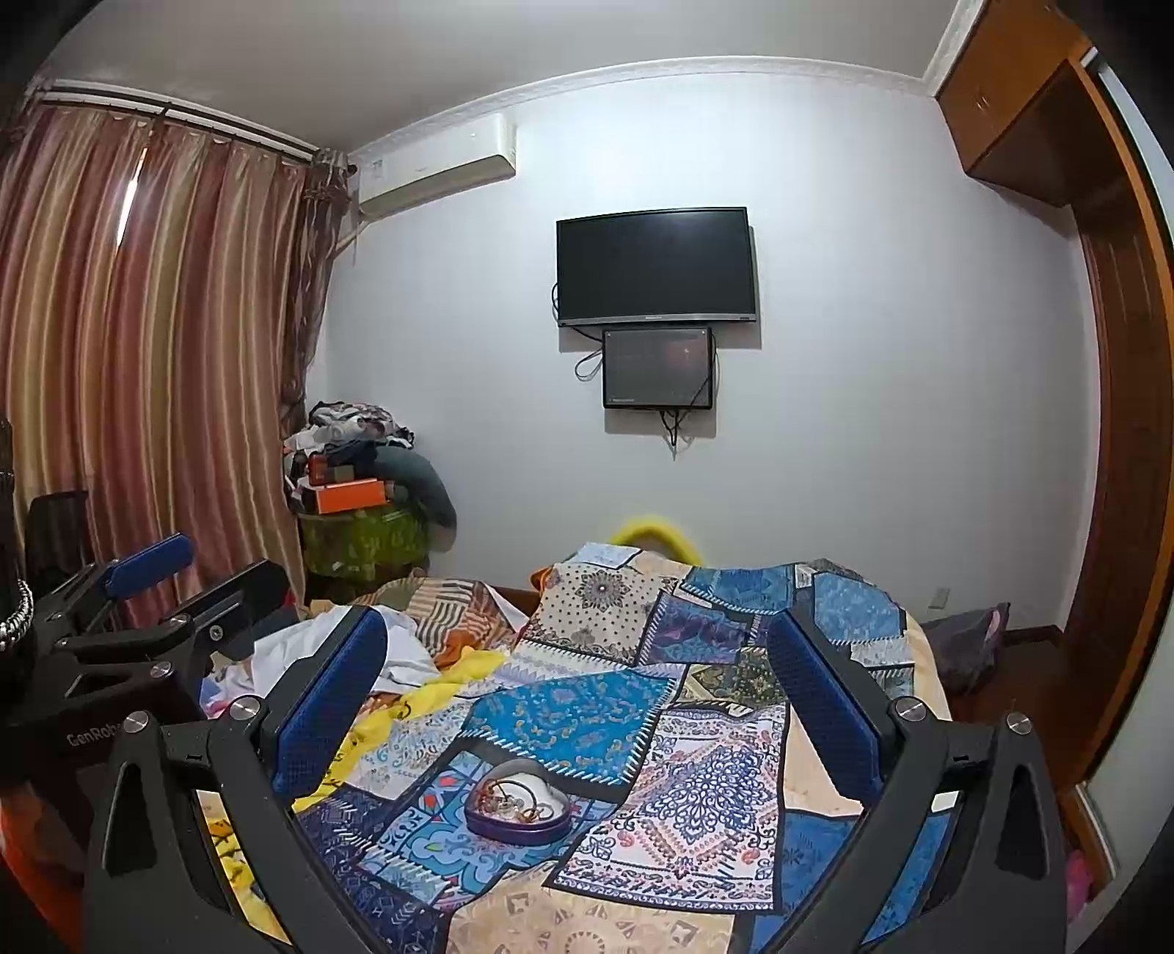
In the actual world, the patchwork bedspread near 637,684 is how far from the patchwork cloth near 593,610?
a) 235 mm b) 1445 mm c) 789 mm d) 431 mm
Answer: a) 235 mm
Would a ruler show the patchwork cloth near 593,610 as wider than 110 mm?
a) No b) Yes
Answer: b) Yes
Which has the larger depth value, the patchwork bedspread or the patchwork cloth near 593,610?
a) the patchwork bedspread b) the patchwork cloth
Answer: b) the patchwork cloth
